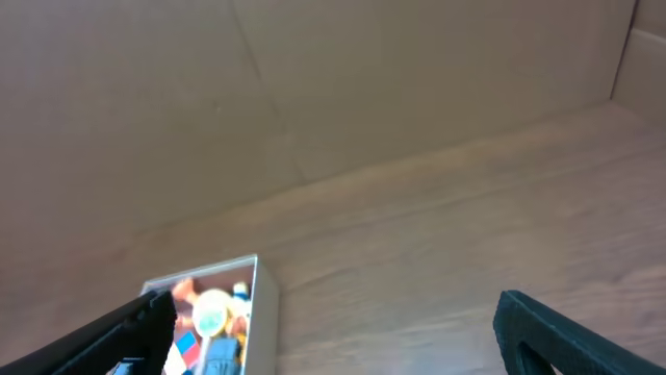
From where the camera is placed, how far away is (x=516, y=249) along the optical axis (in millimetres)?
497

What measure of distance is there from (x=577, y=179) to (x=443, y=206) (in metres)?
0.220

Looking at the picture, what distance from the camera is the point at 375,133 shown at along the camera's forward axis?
27.25 inches

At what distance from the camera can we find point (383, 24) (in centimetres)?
56.4

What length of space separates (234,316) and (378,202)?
326mm

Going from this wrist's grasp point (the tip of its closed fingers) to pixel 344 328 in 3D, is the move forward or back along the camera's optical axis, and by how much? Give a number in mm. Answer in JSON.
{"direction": "forward", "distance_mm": 386}

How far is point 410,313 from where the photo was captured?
0.471m

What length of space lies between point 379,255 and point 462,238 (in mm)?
136

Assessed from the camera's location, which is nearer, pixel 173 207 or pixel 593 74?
pixel 593 74

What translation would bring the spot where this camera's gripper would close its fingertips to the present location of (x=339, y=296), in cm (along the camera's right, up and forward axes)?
(1.5, -13.6, 42.8)

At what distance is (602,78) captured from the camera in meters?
0.653

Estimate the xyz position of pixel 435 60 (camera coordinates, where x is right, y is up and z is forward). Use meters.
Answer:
(0.191, 0.227, 0.609)

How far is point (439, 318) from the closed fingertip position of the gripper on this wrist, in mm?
414

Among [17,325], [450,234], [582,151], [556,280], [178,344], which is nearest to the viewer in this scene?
[556,280]

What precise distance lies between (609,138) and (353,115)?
47.0cm

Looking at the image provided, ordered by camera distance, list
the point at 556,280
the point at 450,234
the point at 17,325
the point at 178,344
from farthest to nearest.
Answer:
the point at 17,325
the point at 450,234
the point at 178,344
the point at 556,280

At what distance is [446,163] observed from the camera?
0.685 meters

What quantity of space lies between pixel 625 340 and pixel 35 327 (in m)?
0.968

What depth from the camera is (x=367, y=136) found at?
0.696m

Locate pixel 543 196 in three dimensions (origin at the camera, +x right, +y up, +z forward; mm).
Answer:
(353, -17, 554)

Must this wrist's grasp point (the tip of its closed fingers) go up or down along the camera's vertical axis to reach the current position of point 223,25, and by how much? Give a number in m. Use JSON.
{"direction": "up", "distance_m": 0.296}

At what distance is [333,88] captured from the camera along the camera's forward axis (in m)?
0.626

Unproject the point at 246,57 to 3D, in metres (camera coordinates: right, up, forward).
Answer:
(-0.145, 0.221, 0.581)

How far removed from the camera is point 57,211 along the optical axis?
0.754 meters

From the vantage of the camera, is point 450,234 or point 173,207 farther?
point 173,207

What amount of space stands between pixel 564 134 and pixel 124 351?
77.2cm
